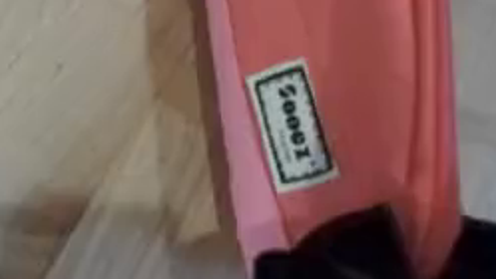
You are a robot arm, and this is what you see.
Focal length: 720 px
[request] Guess the length of the small white label.
[reply] roughly 0.034 meters
[request] How far is the small white label from where the picture was taken?
[reply] roughly 0.195 meters
